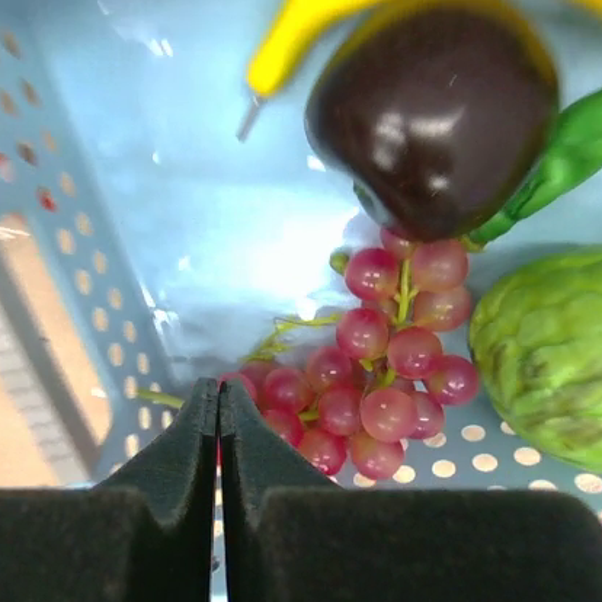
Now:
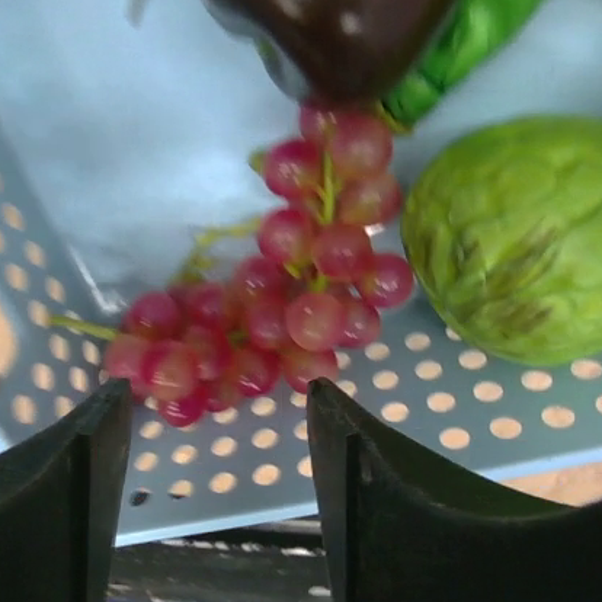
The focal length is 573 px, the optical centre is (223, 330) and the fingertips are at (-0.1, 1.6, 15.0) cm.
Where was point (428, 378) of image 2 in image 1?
[484, 471]
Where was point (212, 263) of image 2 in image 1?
[285, 346]
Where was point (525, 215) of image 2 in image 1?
[591, 344]
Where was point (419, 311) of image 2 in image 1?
[477, 406]
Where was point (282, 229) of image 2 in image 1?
[361, 328]
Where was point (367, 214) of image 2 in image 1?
[439, 321]
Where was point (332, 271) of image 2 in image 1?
[406, 371]
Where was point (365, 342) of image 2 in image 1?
[430, 434]
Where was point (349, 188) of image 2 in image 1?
[424, 295]
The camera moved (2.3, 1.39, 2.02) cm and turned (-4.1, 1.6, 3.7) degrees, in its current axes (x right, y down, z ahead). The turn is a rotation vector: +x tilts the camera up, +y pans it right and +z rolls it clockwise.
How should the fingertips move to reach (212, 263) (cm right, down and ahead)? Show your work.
Same point in image 1: (285, 346)
Lens distortion: small
Without the rotation = (285, 346) rotated by (4.1, -1.6, -3.7) degrees = (268, 302)
Shift in x = 268 - 212 = 56 px
Pixels from centre = 268 - 223 = 45 px
Depth = (focal length * move right - pixels from centre * move ahead) / shift = (573 * 2.3 - 45 * 2.02) / 56 = (1317.9 - 90.9) / 56 = 1227 / 56 = 21.9 cm
Right of the camera = (x - centre x) * depth / focal length = (212 - 223) * 21.9 / 573 = -0.4 cm
Down from the camera = (y - centre y) * depth / focal length = (263 - 330) * 21.9 / 573 = -2.6 cm
From the fingertips = (right, down, depth) - fingertips = (-0.4, -2.6, 21.9) - (-0.1, 1.6, 15.0) = (-0.3, -4.2, 6.9) cm
Between the fingers? no
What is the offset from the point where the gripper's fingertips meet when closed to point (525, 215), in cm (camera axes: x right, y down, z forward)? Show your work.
Same point in image 1: (591, 344)
Lens distortion: small
Without the rotation = (591, 344) rotated by (4.1, -1.6, -3.7) degrees = (568, 280)
Shift in y = 280 - 215 = 65 px
Pixels from centre = 280 - 330 = -50 px
Depth = (focal length * move down - pixels from centre * move ahead) / shift = (573 * 1.39 - (-50) * 2.02) / 65 = (796.47 - (-101)) / 65 = 897.47 / 65 = 13.8 cm
Right of the camera = (x - centre x) * depth / focal length = (525 - 223) * 13.8 / 573 = 7.3 cm
Down from the camera = (y - centre y) * depth / focal length = (215 - 330) * 13.8 / 573 = -2.8 cm
From the fingertips = (right, down, depth) - fingertips = (7.3, -2.8, 13.8) - (-0.1, 1.6, 15.0) = (7.4, -4.4, -1.2) cm
Between the fingers? no
